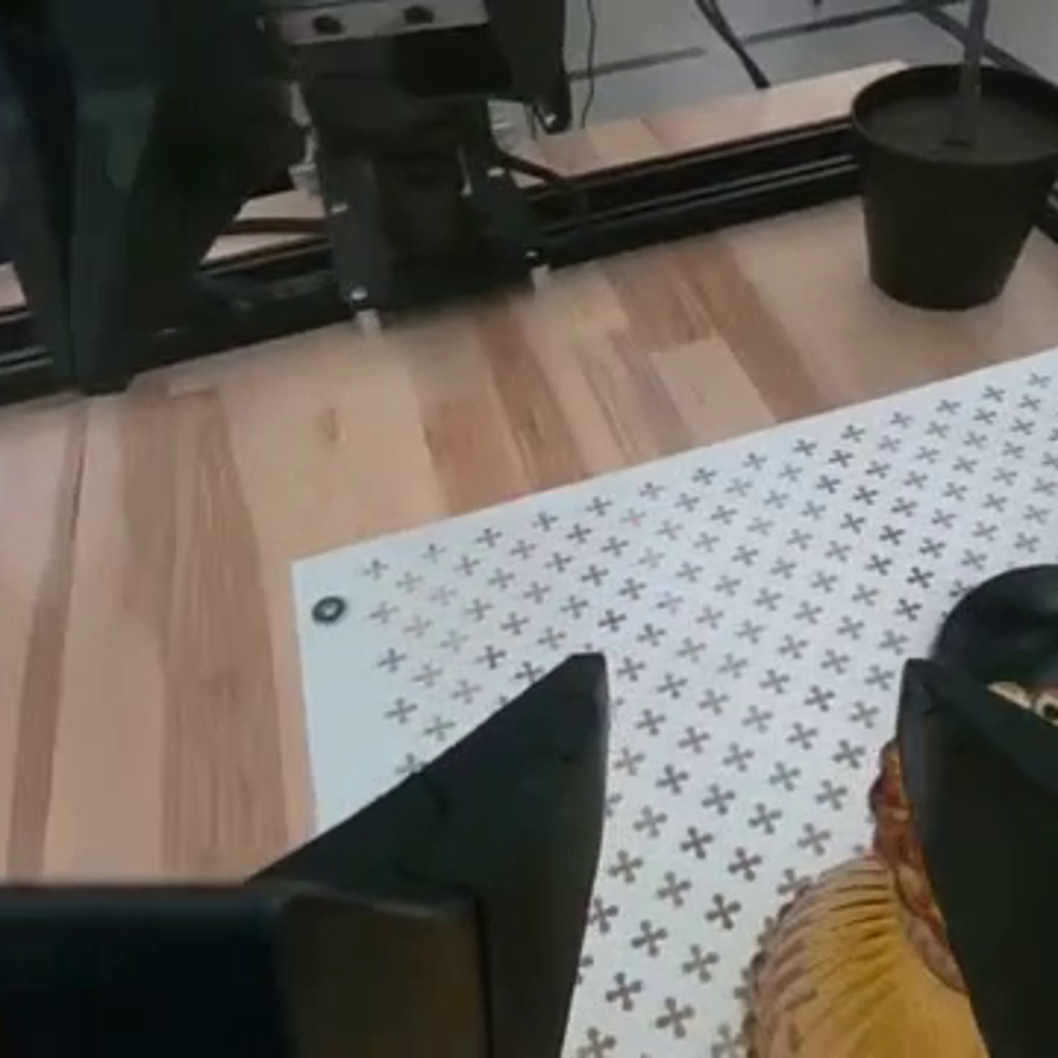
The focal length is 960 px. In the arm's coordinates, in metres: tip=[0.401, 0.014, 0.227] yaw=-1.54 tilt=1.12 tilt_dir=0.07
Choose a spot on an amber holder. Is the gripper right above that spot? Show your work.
Amber holder: at (856, 956)
Going straight down, the gripper lands at: (762, 973)
Gap right in the image ≈ 0.014 m
Gap up in the image ≈ -0.007 m
Image right, in the arm's axes = (cos(yaw), sin(yaw)) = (cos(-1.54), sin(-1.54)) = (0.031, -1.000)
Image up, in the arm's axes = (-sin(yaw), cos(yaw)) = (1.000, 0.031)
Move = gap right × image right + gap up × image up = 0.014 × (0.031, -1.000) + (-0.007) × (1.000, 0.031) = (-0.007, -0.014) m
Goal = tip + move = (0.401, 0.014) + (-0.007, -0.014) = (0.394, 0.000) m
Distance to move = √((-0.007)² + (-0.014)²) = 0.016 m
Lined up (within 0.02 m)? 0.016 < 0.02, so yes
